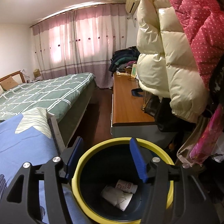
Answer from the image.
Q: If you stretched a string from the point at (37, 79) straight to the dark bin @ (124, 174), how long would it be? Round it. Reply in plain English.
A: Somewhere around 356 centimetres.
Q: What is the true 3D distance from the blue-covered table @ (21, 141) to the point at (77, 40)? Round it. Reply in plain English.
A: It's about 294 centimetres.
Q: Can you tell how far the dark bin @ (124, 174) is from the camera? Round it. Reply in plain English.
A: I'd estimate 30 centimetres.
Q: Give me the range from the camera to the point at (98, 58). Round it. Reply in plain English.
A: 250 centimetres.
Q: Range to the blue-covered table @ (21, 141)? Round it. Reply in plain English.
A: Looks like 20 centimetres.
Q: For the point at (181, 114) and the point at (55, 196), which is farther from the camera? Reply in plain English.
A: My answer is the point at (181, 114).
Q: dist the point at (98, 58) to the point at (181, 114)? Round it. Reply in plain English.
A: Roughly 272 centimetres.
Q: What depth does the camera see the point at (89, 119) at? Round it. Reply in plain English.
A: Its depth is about 176 centimetres.
